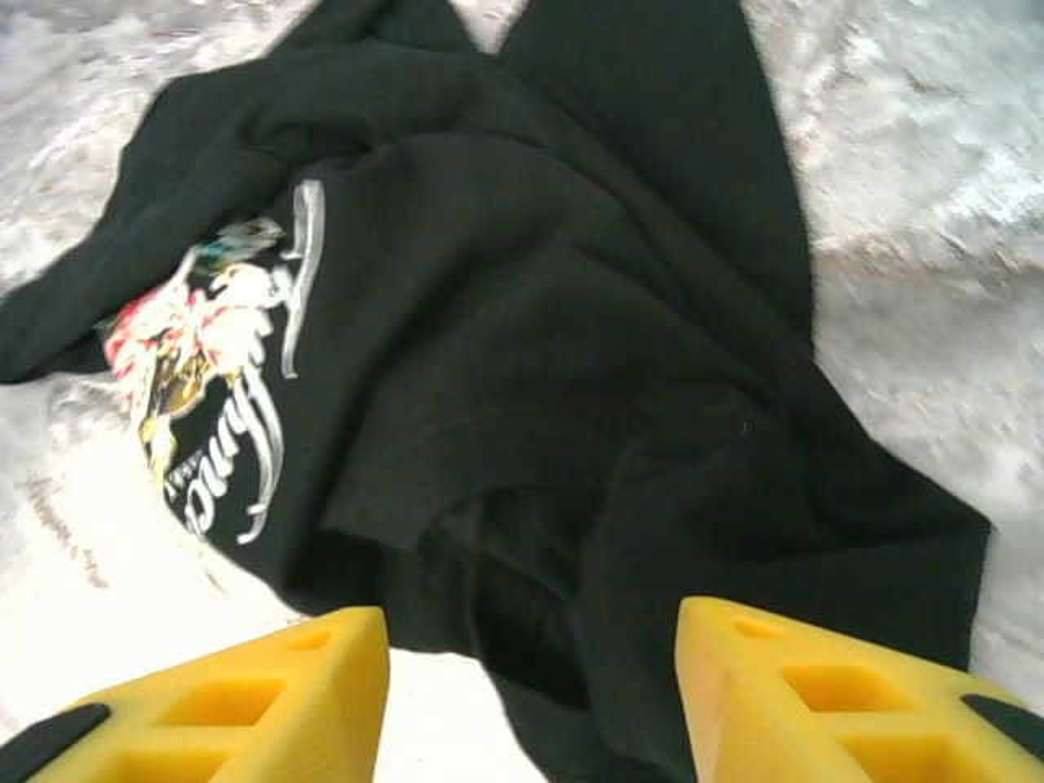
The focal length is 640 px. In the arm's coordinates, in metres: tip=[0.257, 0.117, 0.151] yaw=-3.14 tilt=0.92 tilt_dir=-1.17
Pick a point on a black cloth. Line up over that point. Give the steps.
Black cloth: at (530, 411)
Spot straight below the gripper: (718, 637)
Gap right in the picture: about -0.038 m
Gap up in the picture: about 0.066 m
Picture right, in the arm's axes = (cos(yaw), sin(yaw)) = (cos(-3.14), sin(-3.14)) = (-1.000, -0.002)
Picture up, in the arm's axes = (-sin(yaw), cos(yaw)) = (0.002, -1.000)
Move = gap right * picture right + gap up * picture up = -0.038 * (-1.000, -0.002) + 0.066 * (0.002, -1.000) = (0.038, -0.066) m
Goal = tip + move = (0.257, 0.117) + (0.038, -0.066) = (0.295, 0.051) m
Distance to move = sqrt(0.038^2 + (-0.066)^2) = 0.076 m
Lined up to begin with (within 0.02 m)? 0.076 >= 0.02, so no
